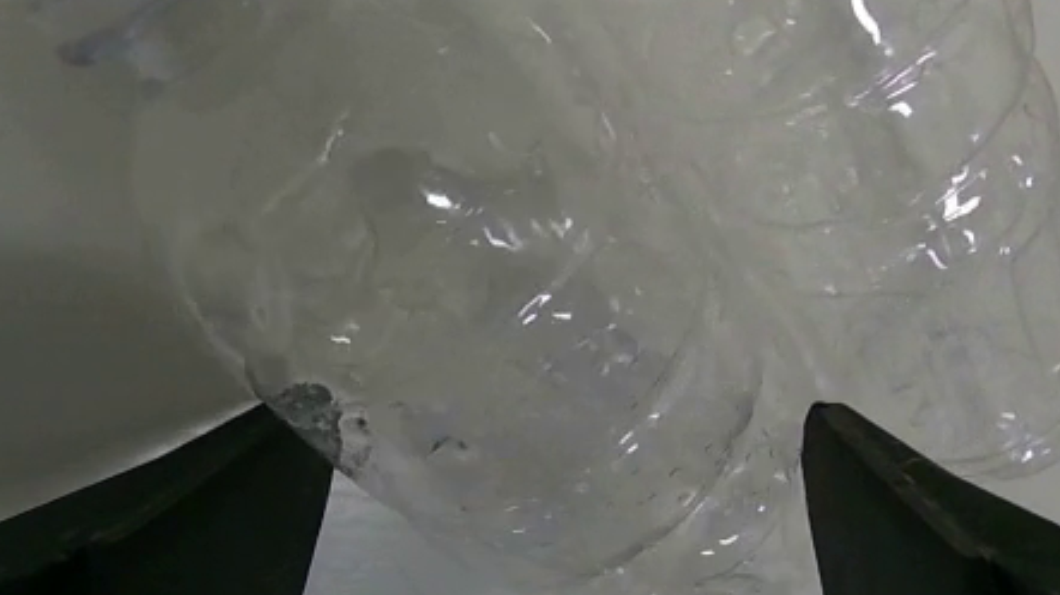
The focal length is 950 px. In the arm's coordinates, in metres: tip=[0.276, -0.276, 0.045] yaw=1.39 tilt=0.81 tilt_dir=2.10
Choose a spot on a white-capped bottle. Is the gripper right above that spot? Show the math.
White-capped bottle: pixel (456, 377)
Going straight down, the gripper lands at: (476, 364)
Offset right in the picture ≈ -0.004 m
Offset up in the picture ≈ -0.002 m
Picture right, in the arm's axes = (cos(yaw), sin(yaw)) = (cos(1.39), sin(1.39)) = (0.180, 0.984)
Picture up, in the arm's axes = (-sin(yaw), cos(yaw)) = (-0.984, 0.180)
Move = offset right · picture right + offset up · picture up = -0.004 · (0.180, 0.984) + (-0.002) · (-0.984, 0.180) = (0.001, -0.004) m
Goal = tip + move = (0.276, -0.276) + (0.001, -0.004) = (0.277, -0.280) m
Length of the move = √(0.001² + (-0.004)²) = 0.004 m
Lined up (within 0.02 m)? 0.004 < 0.02, so yes
